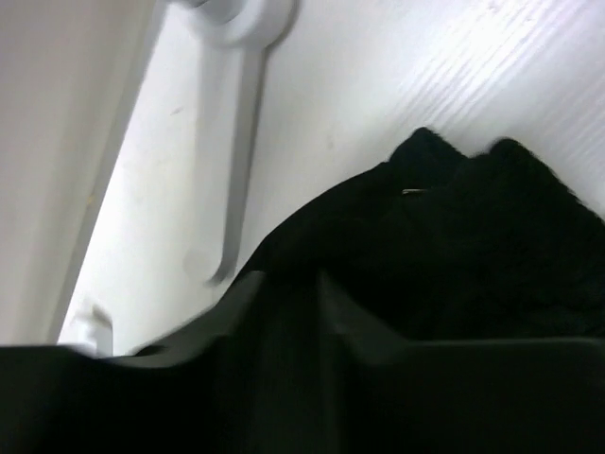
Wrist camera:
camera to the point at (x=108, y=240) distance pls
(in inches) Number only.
14.4

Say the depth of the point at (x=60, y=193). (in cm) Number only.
32.0

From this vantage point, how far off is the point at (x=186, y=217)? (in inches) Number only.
12.0

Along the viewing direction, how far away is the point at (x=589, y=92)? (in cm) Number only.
16.7

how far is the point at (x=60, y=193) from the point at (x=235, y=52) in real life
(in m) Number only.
0.205

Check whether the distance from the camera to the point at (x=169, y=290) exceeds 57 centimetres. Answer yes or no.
No.

